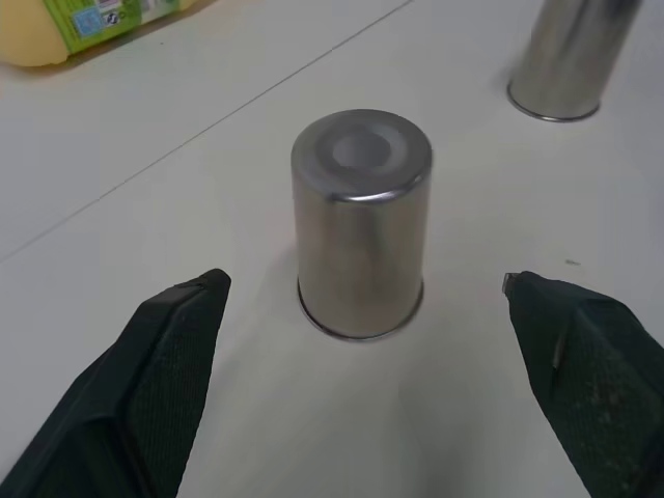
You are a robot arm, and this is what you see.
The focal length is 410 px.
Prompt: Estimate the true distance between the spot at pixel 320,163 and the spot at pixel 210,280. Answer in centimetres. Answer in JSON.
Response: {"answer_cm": 5.5}

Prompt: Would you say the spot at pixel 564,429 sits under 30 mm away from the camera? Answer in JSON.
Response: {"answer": false}

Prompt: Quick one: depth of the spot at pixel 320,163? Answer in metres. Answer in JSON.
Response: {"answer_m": 0.129}

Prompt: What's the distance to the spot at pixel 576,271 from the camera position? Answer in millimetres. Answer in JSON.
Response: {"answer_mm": 181}

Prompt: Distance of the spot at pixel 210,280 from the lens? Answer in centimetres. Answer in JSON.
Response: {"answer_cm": 9.3}

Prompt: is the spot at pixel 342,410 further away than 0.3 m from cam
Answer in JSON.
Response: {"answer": false}

